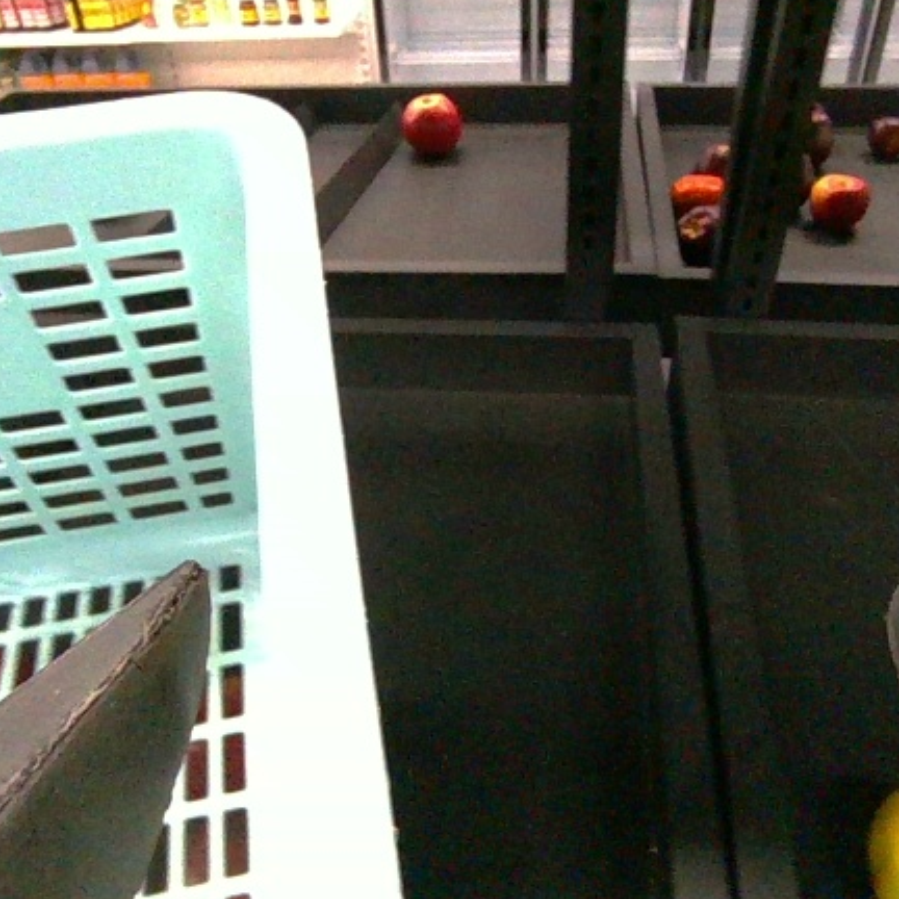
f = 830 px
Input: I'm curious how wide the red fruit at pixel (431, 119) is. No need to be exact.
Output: My estimate is 0.1 m.
